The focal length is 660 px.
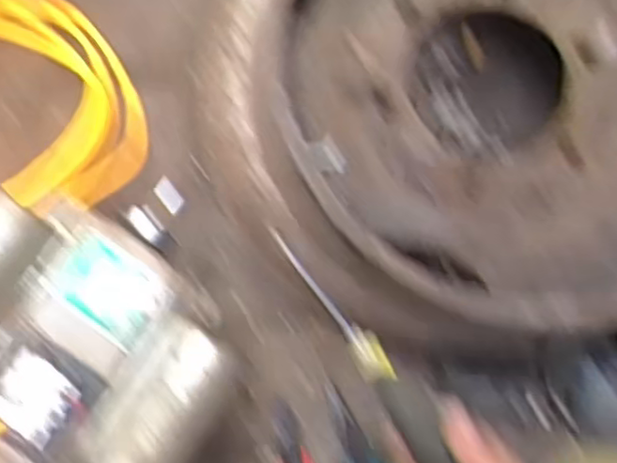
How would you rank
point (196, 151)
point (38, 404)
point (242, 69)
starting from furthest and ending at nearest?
1. point (196, 151)
2. point (242, 69)
3. point (38, 404)

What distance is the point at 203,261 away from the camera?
2.024ft

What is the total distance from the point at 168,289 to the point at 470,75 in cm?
41.4

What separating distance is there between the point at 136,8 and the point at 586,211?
1.393ft

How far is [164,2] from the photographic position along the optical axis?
0.620 meters

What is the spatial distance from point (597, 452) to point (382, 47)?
39.6 centimetres

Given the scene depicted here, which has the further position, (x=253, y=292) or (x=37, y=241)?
(x=253, y=292)

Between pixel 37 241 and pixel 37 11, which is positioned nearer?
pixel 37 241

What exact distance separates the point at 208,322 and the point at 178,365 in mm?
54

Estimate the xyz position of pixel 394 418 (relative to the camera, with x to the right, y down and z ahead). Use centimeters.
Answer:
(5.1, 12.4, 48.3)

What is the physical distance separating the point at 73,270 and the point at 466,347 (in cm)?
33.8

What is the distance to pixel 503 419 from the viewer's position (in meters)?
0.681

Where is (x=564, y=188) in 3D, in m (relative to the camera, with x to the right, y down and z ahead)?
(0.195, -0.037, 0.603)

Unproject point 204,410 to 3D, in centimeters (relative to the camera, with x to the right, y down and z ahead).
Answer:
(-6.9, 11.5, 42.7)

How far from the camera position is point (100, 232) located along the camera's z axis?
0.432 metres

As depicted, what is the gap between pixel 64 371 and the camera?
1.312 ft

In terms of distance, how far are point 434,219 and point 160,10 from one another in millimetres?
317

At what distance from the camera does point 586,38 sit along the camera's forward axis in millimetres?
638

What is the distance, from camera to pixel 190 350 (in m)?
0.424

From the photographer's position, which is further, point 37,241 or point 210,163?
point 210,163

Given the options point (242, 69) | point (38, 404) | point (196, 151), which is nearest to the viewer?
point (38, 404)

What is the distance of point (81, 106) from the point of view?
0.573 m

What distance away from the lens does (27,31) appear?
57.7cm
